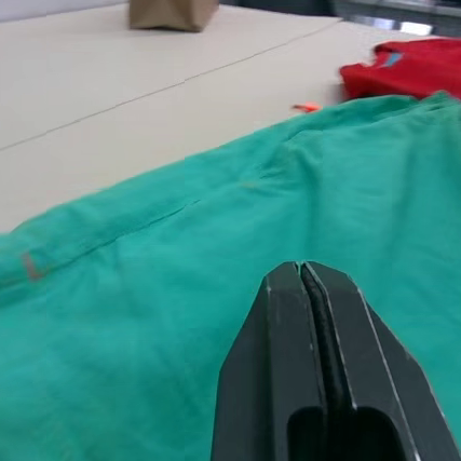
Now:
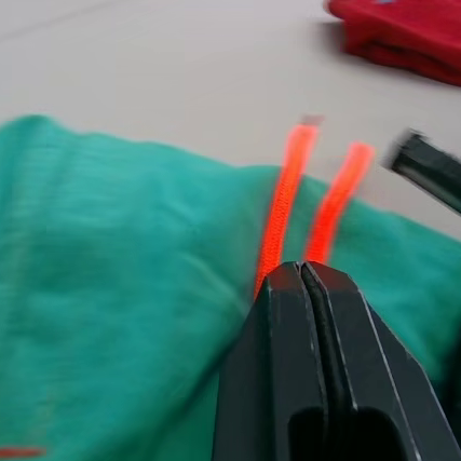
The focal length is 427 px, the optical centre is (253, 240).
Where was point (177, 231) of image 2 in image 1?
[224, 175]
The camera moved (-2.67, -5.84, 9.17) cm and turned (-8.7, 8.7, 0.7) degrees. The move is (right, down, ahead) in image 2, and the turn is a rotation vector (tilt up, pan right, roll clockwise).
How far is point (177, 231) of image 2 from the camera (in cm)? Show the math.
Same point in image 1: (224, 175)
Lens distortion: small
With the camera's turn undone = (224, 175) rotated by (8.7, -8.7, -0.7) degrees = (154, 105)
Parallax in y = 105 - 231 = -126 px
Pixels from centre = 105 - 240 = -135 px
Depth = (focal length × move down - pixels from centre × move ahead) / parallax = (427 × (-5.84) - (-135) × 9.17) / (-126) = (-2493.68 - (-1237.95)) / (-126) = -1255.73 / (-126) = 10.0 cm
